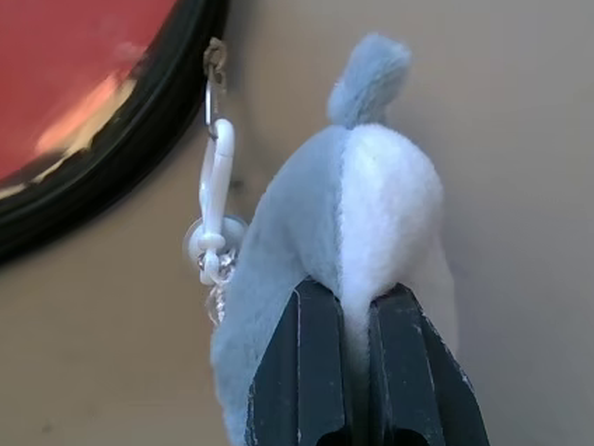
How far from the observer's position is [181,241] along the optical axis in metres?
0.19

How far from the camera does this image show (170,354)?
18.4cm

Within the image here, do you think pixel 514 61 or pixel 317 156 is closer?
pixel 317 156

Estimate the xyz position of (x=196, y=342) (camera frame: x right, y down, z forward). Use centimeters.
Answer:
(-3.4, 4.1, 18.5)

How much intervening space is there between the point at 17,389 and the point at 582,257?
200mm

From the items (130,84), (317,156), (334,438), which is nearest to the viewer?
(334,438)

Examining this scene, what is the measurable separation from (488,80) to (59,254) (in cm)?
15.9

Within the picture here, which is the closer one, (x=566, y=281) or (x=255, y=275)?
(x=255, y=275)

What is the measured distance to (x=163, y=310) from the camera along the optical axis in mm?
185

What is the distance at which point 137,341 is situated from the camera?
184 millimetres

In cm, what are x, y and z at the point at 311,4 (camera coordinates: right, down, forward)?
(0.5, -7.5, 19.5)

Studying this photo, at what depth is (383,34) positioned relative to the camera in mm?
195

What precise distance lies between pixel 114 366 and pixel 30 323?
0.03 metres

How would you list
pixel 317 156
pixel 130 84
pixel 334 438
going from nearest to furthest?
pixel 334 438
pixel 317 156
pixel 130 84

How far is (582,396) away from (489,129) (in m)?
0.10

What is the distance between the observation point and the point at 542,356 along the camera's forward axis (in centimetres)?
19.1

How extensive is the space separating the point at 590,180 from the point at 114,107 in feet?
0.54

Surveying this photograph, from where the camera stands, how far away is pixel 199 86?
18.3 centimetres

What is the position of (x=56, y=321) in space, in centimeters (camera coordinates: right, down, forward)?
(-8.1, 3.3, 18.3)

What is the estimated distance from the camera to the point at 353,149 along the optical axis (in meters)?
0.12

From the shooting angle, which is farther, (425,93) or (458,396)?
(425,93)

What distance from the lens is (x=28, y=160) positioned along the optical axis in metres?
0.17
